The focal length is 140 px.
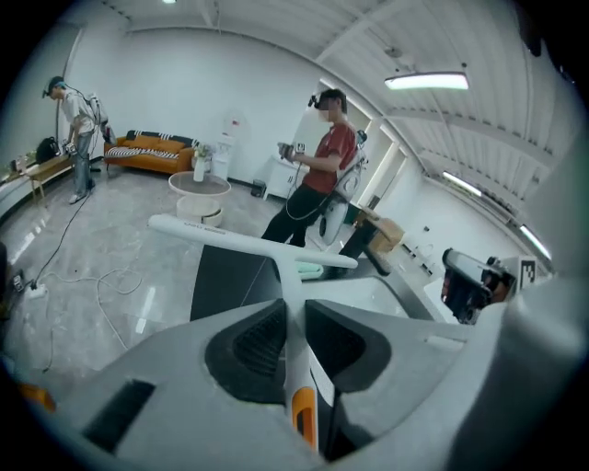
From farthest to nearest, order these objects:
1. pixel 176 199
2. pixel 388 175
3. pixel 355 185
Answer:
pixel 388 175 → pixel 176 199 → pixel 355 185

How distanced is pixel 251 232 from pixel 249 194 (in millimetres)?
1106

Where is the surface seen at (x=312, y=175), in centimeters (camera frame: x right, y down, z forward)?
(12.6, -40.0, 94.9)

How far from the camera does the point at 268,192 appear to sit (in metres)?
2.486

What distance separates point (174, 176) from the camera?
3.439 ft

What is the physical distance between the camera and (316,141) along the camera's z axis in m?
2.567

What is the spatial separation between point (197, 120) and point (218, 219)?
2081mm

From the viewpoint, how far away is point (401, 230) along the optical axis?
118.78 inches

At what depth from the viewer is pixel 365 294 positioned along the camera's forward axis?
0.413 meters

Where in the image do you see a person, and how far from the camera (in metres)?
[322, 175], 0.912 metres

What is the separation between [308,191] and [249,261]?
0.771 m

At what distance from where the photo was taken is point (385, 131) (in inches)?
107.19

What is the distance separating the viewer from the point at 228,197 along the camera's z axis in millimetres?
2080

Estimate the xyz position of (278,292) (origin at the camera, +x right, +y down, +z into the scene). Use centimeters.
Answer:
(-3.5, 13.1, 28.2)

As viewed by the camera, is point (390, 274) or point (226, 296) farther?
point (390, 274)

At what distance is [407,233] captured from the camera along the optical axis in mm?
4321

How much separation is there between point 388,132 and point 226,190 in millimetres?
4014

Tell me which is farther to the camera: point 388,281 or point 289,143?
point 289,143
